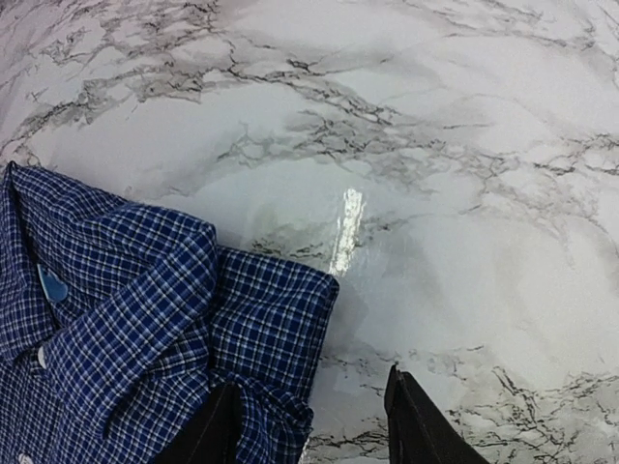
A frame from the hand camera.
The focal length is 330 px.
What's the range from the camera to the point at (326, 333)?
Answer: Roughly 147 mm from the viewpoint.
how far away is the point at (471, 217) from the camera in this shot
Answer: Around 148 mm.
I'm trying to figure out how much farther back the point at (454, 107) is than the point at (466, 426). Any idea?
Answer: Close to 31 mm.
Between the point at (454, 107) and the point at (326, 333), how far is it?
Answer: roughly 135 mm
